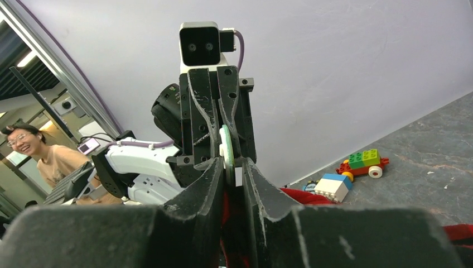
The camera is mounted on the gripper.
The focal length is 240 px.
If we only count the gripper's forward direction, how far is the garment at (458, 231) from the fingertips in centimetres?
3.0 cm
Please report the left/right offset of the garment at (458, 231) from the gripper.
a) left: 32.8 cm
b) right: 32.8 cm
b) right: 32.8 cm
